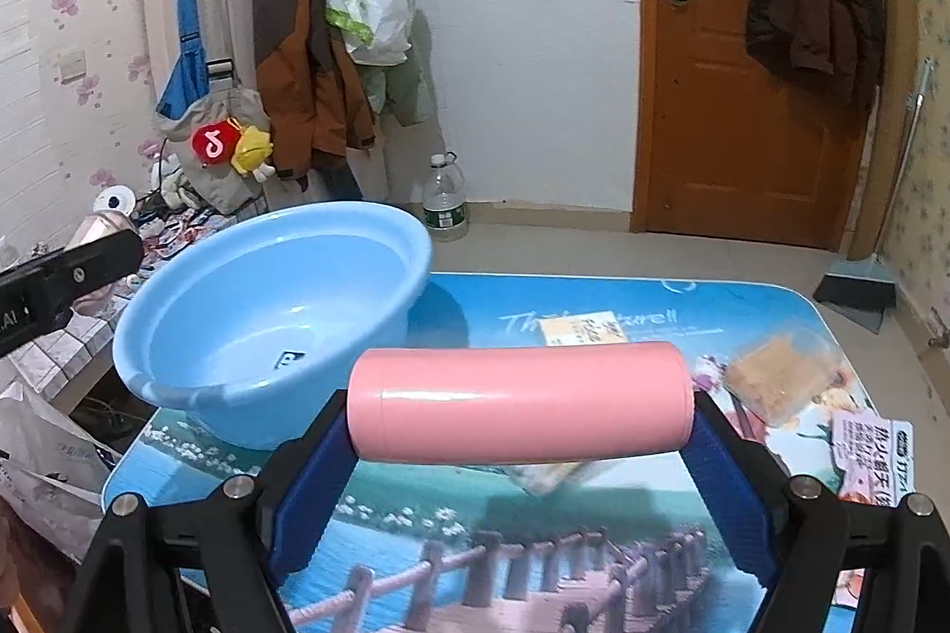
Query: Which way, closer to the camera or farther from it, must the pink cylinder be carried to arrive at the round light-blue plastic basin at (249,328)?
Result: Farther.
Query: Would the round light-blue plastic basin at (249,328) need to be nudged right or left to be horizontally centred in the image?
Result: Right.
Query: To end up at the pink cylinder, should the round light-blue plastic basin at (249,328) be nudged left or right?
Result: Right.
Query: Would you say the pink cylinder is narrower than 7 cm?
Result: Yep.
